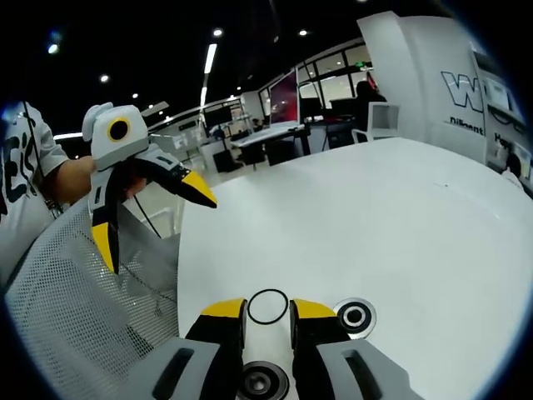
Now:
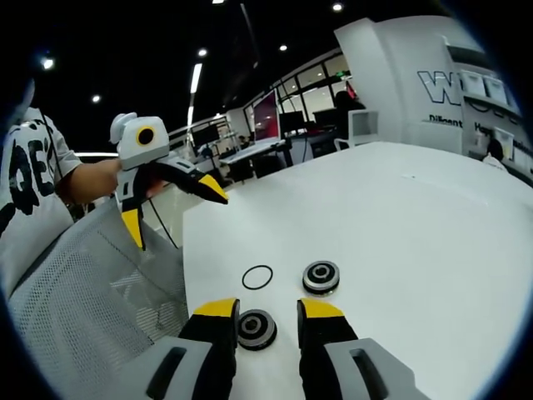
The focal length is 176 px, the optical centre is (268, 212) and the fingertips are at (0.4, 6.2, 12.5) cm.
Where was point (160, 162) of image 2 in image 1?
[138, 158]
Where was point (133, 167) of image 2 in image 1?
[108, 166]
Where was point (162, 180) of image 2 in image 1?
[143, 177]
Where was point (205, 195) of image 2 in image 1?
[189, 196]
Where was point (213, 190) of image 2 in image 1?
[198, 191]
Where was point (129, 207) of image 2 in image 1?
[99, 219]
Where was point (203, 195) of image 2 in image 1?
[187, 196]
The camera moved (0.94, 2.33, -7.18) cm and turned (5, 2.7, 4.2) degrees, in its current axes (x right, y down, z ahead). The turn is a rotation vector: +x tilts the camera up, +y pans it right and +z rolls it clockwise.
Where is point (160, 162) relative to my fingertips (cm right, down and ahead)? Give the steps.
Same point in image 1: (138, 158)
Lens distortion: too large to triangulate
Depth ≈ 21.1 cm
Right of the camera ≈ -15.4 cm
Down from the camera ≈ -7.0 cm
From the fingertips = (right, down, depth) - fingertips = (-15.4, -7.0, 21.1) - (0.4, 6.2, 12.5) = (-15.8, -13.2, 8.6) cm
Would the fingertips close on that exact spot? no
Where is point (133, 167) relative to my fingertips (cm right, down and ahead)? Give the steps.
Same point in image 1: (108, 166)
Lens distortion: too large to triangulate
Depth ≈ 18.6 cm
Right of the camera ≈ -18.6 cm
Down from the camera ≈ -6.2 cm
From the fingertips = (right, down, depth) - fingertips = (-18.6, -6.2, 18.6) - (0.4, 6.2, 12.5) = (-19.0, -12.4, 6.1) cm
Would the fingertips close on that exact spot? no
